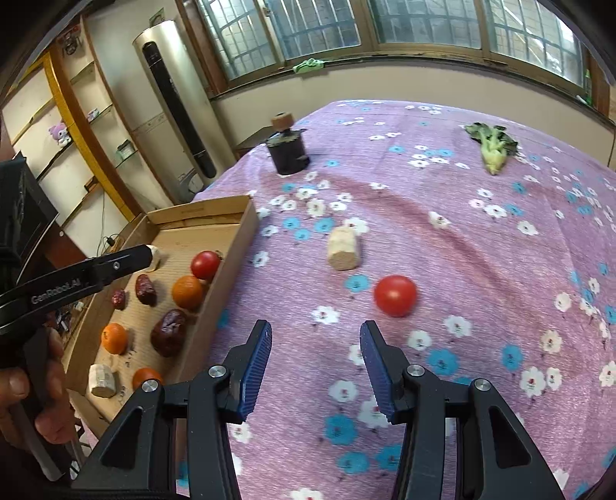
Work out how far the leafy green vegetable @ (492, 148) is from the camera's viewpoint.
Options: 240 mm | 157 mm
240 mm
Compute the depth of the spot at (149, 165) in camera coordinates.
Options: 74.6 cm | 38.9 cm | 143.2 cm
143.2 cm
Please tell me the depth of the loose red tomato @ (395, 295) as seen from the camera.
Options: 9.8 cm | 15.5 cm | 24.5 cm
15.5 cm
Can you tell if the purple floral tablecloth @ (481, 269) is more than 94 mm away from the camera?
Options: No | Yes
Yes
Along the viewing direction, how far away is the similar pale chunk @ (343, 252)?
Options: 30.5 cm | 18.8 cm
18.8 cm
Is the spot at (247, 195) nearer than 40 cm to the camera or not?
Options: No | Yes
Yes
